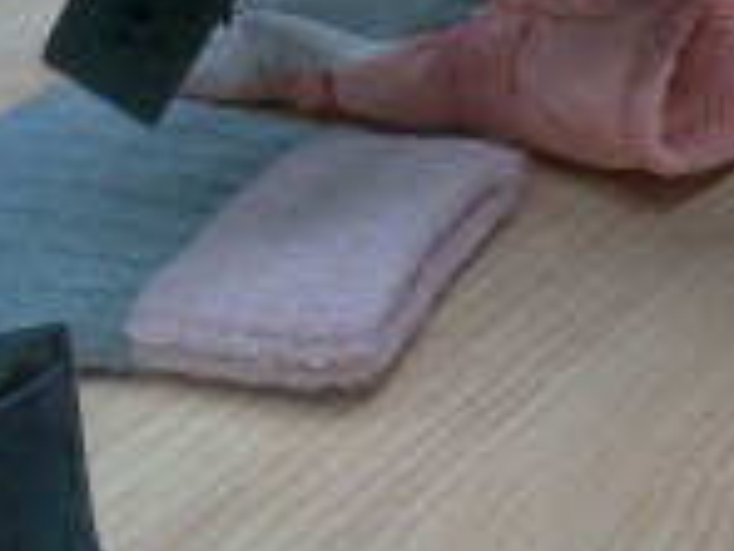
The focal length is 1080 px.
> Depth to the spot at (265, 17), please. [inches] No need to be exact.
11in.
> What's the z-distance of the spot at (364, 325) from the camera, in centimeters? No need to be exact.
20cm.
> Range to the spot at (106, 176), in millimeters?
269mm.
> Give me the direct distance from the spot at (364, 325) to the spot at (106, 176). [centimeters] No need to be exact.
10cm.
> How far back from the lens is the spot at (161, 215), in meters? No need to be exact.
0.25m.
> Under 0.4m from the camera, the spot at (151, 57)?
Yes.
